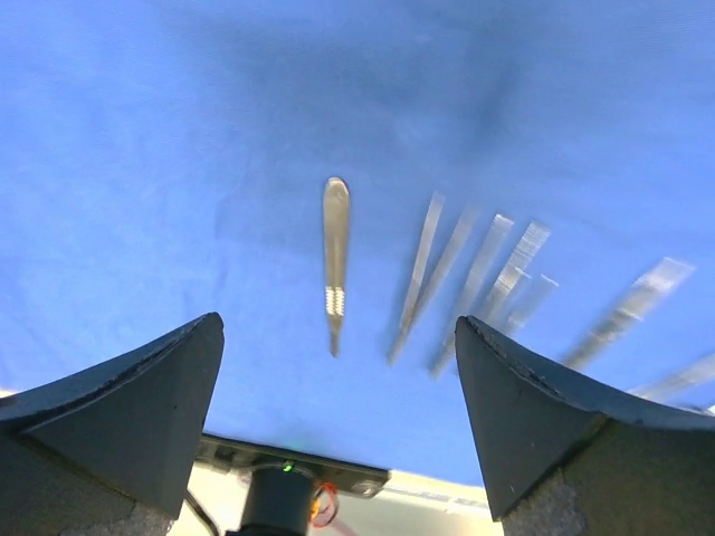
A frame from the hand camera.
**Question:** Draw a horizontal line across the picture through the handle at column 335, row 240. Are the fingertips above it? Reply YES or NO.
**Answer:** NO

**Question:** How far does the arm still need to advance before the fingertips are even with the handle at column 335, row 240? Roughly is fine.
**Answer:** 3 in

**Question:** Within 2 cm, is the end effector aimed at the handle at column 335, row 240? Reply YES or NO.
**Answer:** NO

